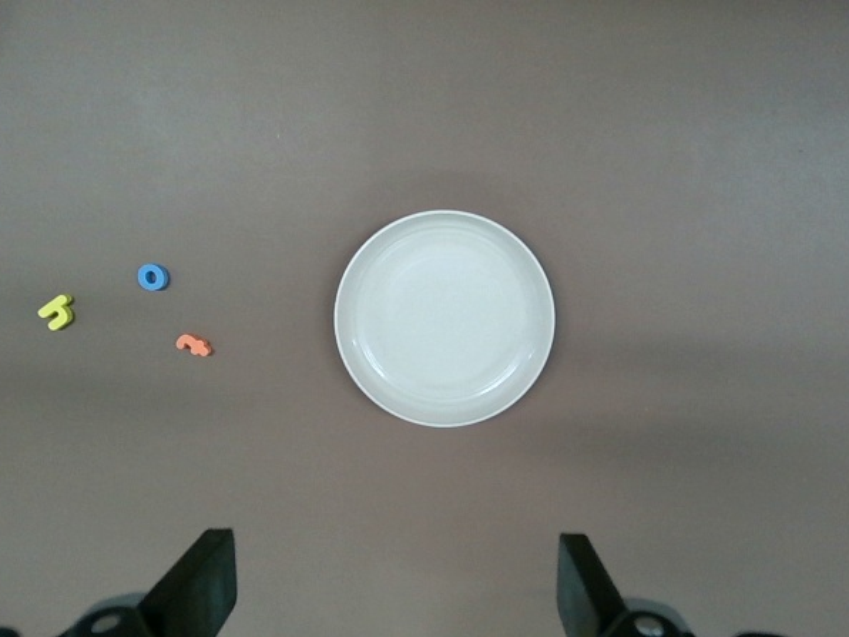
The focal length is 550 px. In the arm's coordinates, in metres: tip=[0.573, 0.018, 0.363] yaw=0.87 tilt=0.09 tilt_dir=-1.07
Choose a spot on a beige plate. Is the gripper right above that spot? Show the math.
Beige plate: at (446, 317)
Spot straight below the gripper: (435, 331)
Gap right in the image ~ 0.011 m
Gap up in the image ~ 0.013 m
Image right, in the arm's axes = (cos(yaw), sin(yaw)) = (cos(0.87), sin(0.87)) = (0.645, 0.764)
Image up, in the arm's axes = (-sin(yaw), cos(yaw)) = (-0.764, 0.645)
Move = gap right * image right + gap up * image up = 0.011 * (0.645, 0.764) + 0.013 * (-0.764, 0.645) = (-0.003, 0.017) m
New position = tip + move = (0.573, 0.018) + (-0.003, 0.017) = (0.570, 0.035) m
Distance to move = sqrt((-0.003)**2 + 0.017**2) = 0.017 m
Lined up (within 0.02 m)? 0.017 < 0.02, so yes
